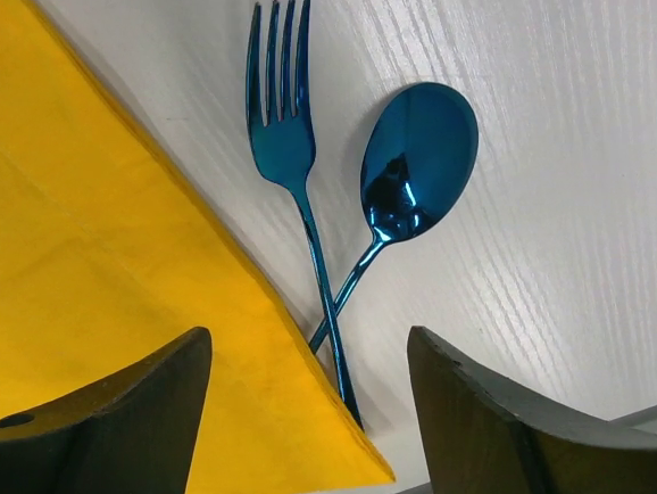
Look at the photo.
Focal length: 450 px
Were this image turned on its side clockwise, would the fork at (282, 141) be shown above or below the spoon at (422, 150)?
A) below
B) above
B
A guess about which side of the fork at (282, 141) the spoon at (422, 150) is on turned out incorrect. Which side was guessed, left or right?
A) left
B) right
A
